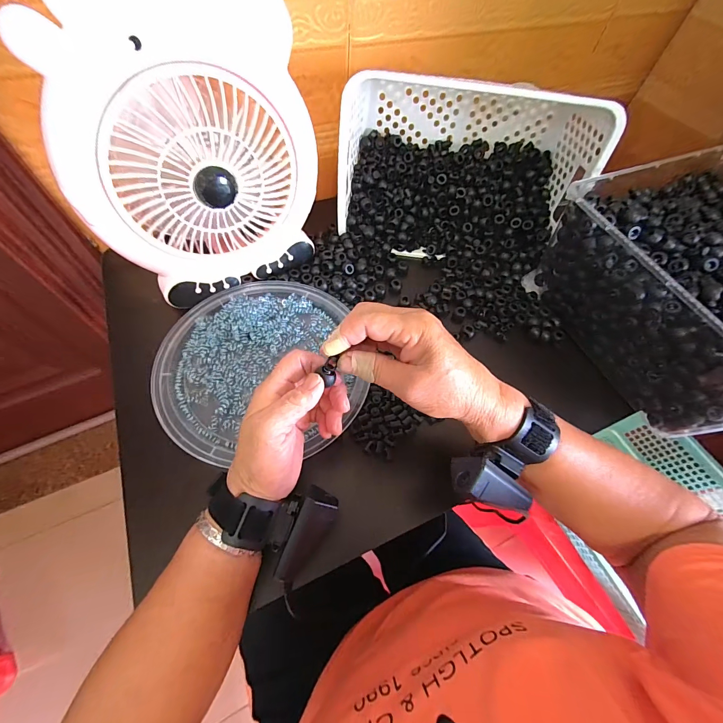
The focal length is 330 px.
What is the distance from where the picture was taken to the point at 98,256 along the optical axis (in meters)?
0.468

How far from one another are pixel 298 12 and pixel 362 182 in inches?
7.22

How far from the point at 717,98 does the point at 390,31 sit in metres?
0.604

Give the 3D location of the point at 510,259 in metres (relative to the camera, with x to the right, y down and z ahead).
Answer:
(0.215, -0.146, 0.475)

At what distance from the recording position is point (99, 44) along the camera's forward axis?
9.63 inches

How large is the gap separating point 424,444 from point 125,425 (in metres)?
0.314

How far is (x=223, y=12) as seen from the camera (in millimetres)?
270

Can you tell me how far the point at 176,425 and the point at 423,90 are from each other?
0.514 metres

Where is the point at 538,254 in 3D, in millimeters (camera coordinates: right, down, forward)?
(249, -150, 462)

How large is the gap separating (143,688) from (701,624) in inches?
13.24

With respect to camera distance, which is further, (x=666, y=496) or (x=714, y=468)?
(x=714, y=468)

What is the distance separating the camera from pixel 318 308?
0.430 metres

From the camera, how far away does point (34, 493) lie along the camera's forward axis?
3.250 ft

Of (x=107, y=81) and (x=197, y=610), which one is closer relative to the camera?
(x=197, y=610)

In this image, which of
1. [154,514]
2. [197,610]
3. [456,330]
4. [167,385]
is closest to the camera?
[197,610]

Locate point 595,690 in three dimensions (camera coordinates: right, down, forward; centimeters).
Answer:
(12.3, 17.2, 17.3)

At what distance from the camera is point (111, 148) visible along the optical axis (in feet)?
0.922

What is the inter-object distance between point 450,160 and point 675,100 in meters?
0.542

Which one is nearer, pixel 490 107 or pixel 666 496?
pixel 666 496

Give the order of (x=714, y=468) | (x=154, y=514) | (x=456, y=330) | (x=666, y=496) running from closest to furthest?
(x=666, y=496) < (x=154, y=514) < (x=456, y=330) < (x=714, y=468)

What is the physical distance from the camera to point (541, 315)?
0.450 meters

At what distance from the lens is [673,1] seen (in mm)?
556

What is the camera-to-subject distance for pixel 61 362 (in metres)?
0.878
